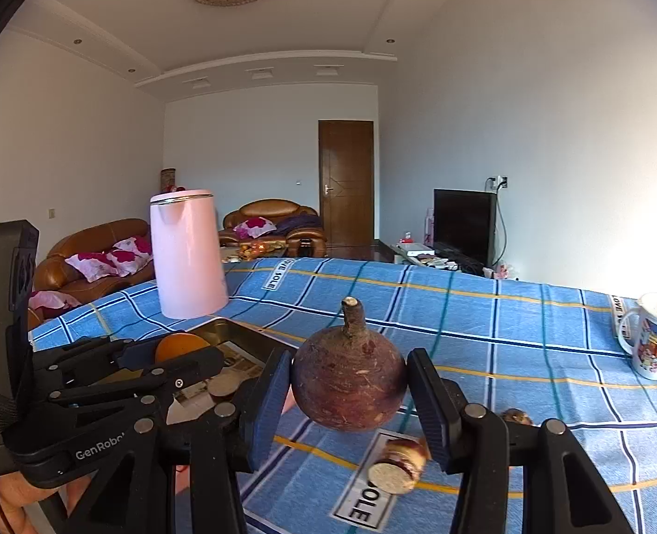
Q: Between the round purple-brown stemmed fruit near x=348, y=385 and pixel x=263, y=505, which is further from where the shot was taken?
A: pixel x=263, y=505
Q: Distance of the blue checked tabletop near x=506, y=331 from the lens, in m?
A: ~0.33m
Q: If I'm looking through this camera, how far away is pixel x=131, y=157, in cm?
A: ~303cm
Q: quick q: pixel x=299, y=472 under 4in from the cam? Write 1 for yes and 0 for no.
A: 0
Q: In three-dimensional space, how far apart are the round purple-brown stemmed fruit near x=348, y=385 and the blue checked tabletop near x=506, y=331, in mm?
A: ~336mm
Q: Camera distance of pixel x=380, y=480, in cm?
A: ~15cm
